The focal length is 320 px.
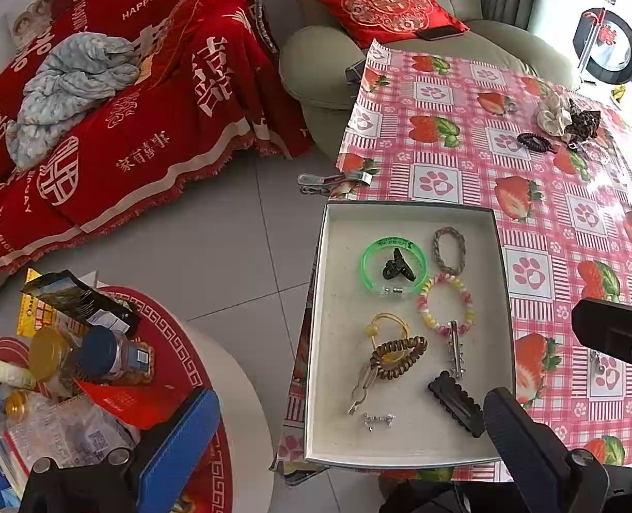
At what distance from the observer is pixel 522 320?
1.023 ft

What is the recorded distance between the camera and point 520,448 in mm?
66

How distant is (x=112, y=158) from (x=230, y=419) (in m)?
0.960

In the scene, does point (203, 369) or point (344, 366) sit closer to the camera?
point (344, 366)

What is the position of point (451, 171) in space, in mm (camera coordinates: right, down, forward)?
(193, -129, 426)

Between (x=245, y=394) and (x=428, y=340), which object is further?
(x=245, y=394)

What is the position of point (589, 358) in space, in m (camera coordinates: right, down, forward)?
(0.337, 0.116, 0.270)

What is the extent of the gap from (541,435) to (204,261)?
3.643 ft

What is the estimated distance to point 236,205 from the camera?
3.807 ft

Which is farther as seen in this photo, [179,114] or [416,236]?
[179,114]

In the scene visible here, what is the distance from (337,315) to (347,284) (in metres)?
0.039

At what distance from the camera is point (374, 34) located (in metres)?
0.841

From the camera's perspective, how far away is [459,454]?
25.1 centimetres

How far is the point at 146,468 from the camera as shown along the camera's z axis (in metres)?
0.064

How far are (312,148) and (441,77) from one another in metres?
0.749

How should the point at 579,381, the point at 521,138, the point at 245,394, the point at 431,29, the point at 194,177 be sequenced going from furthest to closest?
the point at 194,177
the point at 431,29
the point at 245,394
the point at 521,138
the point at 579,381

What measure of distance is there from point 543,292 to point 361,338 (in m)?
0.238

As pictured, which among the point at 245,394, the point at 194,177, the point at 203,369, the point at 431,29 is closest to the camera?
the point at 203,369

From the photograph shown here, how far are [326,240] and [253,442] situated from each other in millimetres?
525

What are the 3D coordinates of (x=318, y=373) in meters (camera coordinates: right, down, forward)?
(0.002, 0.123, 0.320)

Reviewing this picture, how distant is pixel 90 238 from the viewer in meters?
1.145

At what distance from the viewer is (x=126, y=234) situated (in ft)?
3.938

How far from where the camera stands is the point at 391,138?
0.475 meters
